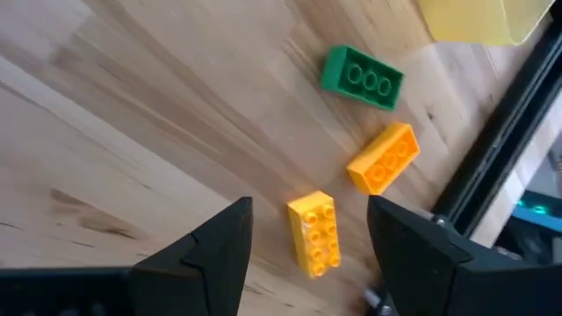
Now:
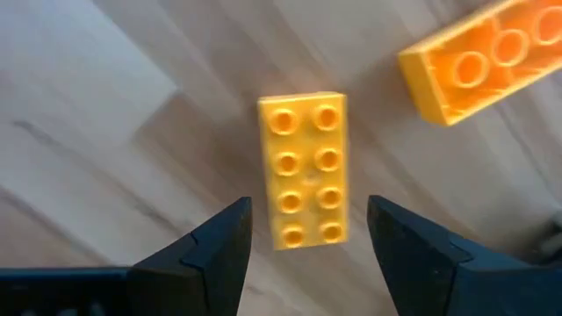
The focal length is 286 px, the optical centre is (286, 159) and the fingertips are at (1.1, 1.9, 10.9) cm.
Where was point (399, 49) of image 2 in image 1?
[345, 163]
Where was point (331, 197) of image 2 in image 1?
[333, 245]
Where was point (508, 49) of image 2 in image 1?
[390, 161]
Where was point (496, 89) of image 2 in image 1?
[388, 178]
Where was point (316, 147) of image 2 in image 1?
[326, 226]
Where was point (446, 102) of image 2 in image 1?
[371, 187]
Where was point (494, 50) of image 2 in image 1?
[385, 163]
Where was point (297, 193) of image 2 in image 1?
[320, 249]
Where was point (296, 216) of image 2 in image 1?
[319, 259]
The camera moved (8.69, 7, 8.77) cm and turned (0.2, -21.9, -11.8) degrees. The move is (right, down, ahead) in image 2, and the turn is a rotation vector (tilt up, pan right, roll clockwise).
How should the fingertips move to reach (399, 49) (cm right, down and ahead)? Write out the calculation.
In image 1: (345, 163)
Lens distortion: small
Corrected for the turn = (345, 163) rotated by (-0.2, 21.9, 11.8) degrees = (472, 192)
Parallax in y = 192 - 49 = 143 px
Pixels from centre = 192 - 159 = 33 px
Depth = (focal length * move down - pixels from centre * move ahead) / parallax = (286 * 7 - 33 * 8.77) / 143 = (2002 - 289.41) / 143 = 1712.59 / 143 = 12.0 cm
Right of the camera = (x - centre x) * depth / focal length = (399 - 286) * 12.0 / 286 = 4.7 cm
Down from the camera = (y - centre y) * depth / focal length = (49 - 159) * 12.0 / 286 = -4.6 cm
From the fingertips = (right, down, depth) - fingertips = (4.7, -4.6, 12.0) - (1.1, 1.9, 10.9) = (3.6, -6.5, 1.1) cm
Would closing now pinch that exact spot? no
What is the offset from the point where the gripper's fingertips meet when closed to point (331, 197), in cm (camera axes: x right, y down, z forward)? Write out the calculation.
In image 1: (333, 245)
Lens distortion: small
Corrected for the turn = (333, 245) rotated by (-0.2, 21.9, 11.8) degrees = (436, 279)
Parallax in x = 436 - 331 = 105 px
Pixels from centre = 436 - 286 = 150 px
Depth = (focal length * move right - pixels from centre * move ahead) / parallax = (286 * 8.69 - 150 * 8.77) / 105 = (2485.34 - 1315.5) / 105 = 1169.84 / 105 = 11.1 cm
Right of the camera = (x - centre x) * depth / focal length = (331 - 286) * 11.1 / 286 = 1.7 cm
Down from the camera = (y - centre y) * depth / focal length = (197 - 159) * 11.1 / 286 = 1.5 cm
From the fingertips = (right, down, depth) - fingertips = (1.7, 1.5, 11.1) - (1.1, 1.9, 10.9) = (0.6, -0.4, 0.2) cm
Would closing now pinch that exact spot? yes
